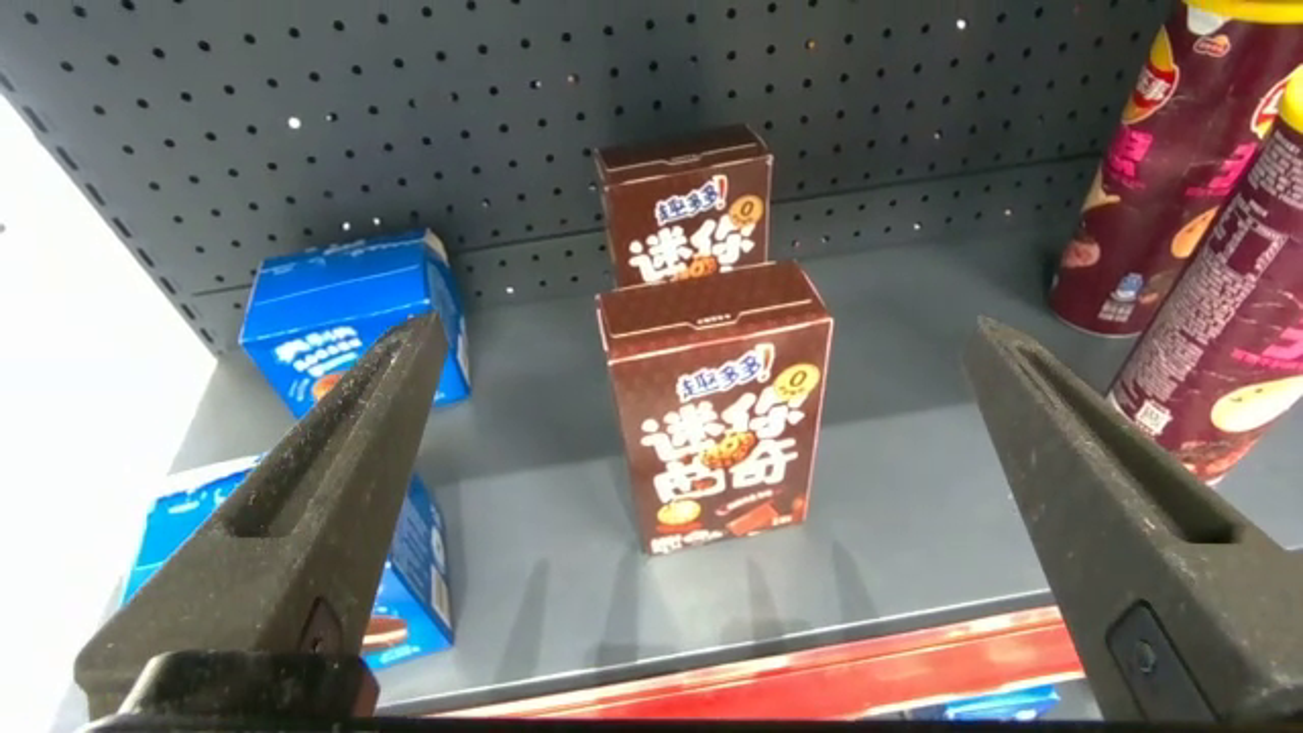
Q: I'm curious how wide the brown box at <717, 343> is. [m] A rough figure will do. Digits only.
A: 0.09
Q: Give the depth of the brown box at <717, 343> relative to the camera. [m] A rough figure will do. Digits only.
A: 0.28
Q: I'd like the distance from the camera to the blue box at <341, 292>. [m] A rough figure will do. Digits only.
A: 0.42
